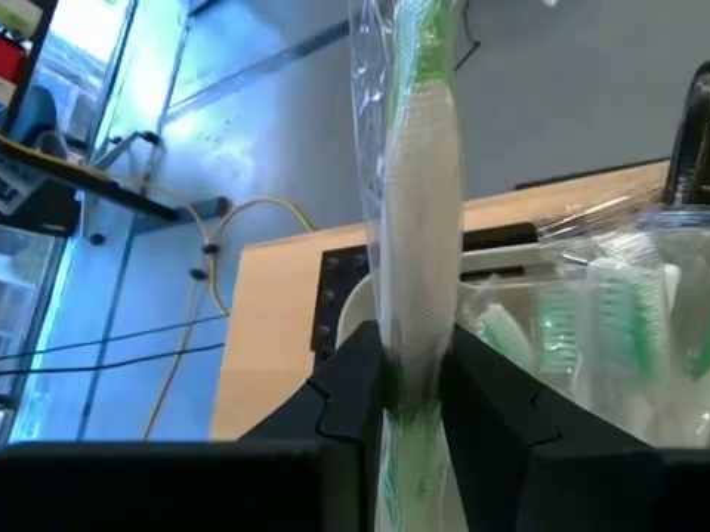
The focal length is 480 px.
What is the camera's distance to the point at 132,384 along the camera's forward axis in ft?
6.820

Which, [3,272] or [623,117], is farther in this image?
[3,272]

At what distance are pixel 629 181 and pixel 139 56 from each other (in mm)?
3617

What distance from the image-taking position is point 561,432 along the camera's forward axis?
60 mm

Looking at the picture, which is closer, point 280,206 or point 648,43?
point 648,43

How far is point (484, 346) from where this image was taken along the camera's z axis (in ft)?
0.300

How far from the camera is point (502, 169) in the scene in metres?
1.236

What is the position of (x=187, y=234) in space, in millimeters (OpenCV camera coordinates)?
(-739, -140, 2127)

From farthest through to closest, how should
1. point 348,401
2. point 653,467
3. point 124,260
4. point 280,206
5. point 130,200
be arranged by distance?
point 124,260 → point 130,200 → point 280,206 → point 348,401 → point 653,467

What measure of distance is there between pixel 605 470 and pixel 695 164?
6.52 inches

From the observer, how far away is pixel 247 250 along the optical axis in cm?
38.0

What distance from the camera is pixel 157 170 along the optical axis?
2568 millimetres

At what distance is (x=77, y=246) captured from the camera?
2.933 m

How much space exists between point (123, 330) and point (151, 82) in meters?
1.582

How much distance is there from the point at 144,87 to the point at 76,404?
6.165 feet

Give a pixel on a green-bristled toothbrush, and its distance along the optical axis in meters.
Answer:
(417, 222), 0.084 meters

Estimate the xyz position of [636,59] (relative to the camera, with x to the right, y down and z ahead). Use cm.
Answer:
(65.7, -48.1, 109.6)

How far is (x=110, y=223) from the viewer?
8.909 ft
